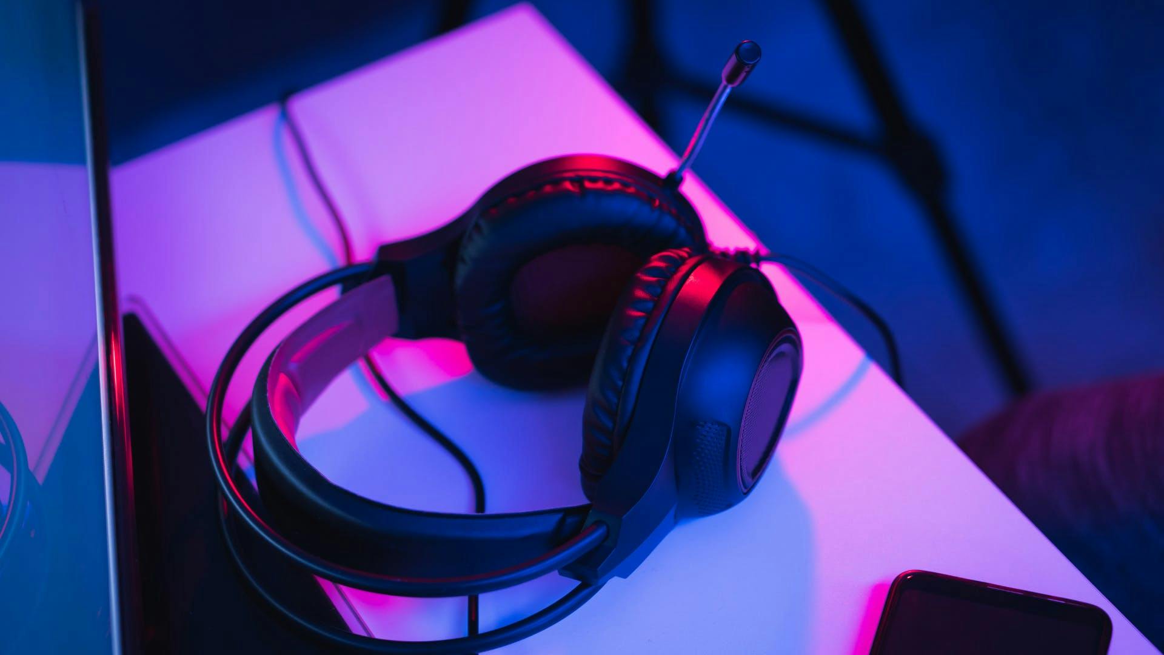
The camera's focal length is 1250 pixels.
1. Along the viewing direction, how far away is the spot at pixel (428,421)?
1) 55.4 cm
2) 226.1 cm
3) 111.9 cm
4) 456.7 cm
1
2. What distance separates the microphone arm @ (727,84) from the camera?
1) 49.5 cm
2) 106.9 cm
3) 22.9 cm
1
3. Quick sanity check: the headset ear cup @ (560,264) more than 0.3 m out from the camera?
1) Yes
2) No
1
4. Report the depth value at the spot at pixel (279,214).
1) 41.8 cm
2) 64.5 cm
2
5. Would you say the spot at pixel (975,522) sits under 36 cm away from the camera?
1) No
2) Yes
1
